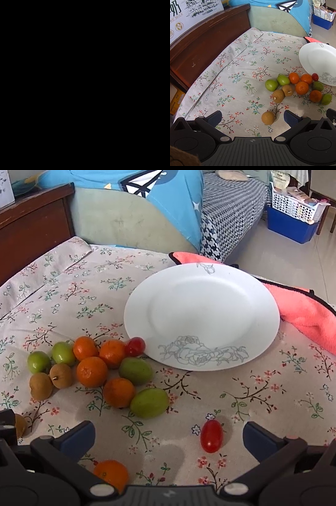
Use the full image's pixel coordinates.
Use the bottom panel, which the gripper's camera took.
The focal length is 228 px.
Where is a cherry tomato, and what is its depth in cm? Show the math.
Position in the image: (135, 346)
Endpoints: (125, 346), (145, 346)
Size in the image = 145 - 125 = 20 px
Real size ≈ 2.2 cm
Depth = focal length · real size / size in the image = 228 · 2.2 / 20 = 25.1 cm
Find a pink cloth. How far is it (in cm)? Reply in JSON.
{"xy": [318, 316], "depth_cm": 26.2}
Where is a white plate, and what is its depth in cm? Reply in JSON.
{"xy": [202, 316], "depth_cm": 29.7}
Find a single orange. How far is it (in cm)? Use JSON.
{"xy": [111, 474], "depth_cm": 16.9}
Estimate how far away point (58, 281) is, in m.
0.398
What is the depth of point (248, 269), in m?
1.030
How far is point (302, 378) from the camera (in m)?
0.247
